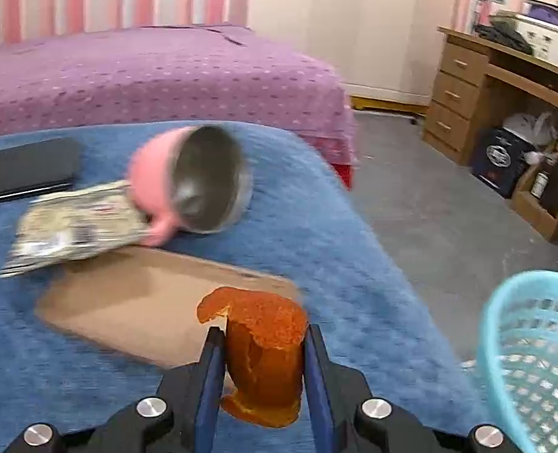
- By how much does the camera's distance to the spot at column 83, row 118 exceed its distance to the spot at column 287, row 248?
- 572 millimeters
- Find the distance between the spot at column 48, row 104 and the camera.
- 783 millimeters
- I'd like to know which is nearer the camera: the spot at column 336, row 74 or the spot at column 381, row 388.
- The spot at column 381, row 388
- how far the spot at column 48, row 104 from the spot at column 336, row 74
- 788 millimeters
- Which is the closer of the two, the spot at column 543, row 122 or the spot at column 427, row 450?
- The spot at column 427, row 450
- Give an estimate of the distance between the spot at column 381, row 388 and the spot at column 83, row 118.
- 926 millimeters
